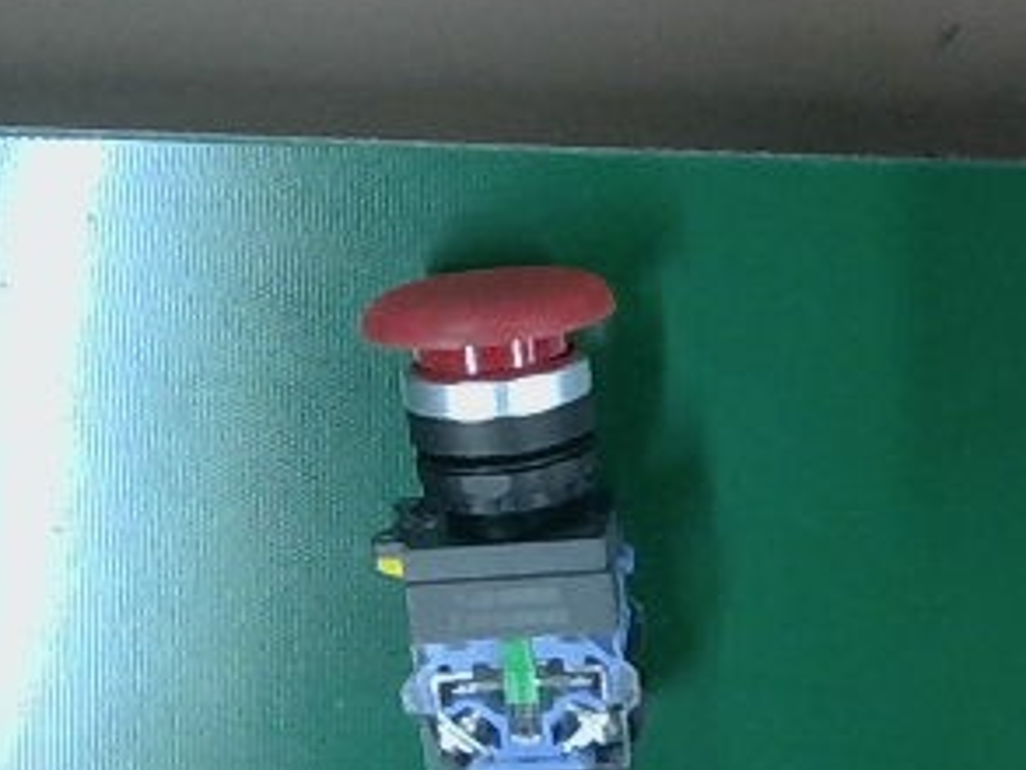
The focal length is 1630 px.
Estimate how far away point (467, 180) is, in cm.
26.6
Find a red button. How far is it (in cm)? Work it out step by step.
Position in the image: (488, 323)
Opposite edges: (362, 322), (593, 322)
Size in pixels = 593 − 362 = 231 px
True size ≈ 3.5 cm
Distance = focal length × true size / size in pixels = 1630 × 3.5 / 231 = 24.7 cm
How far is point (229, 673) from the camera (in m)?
0.280
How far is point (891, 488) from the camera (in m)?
0.274
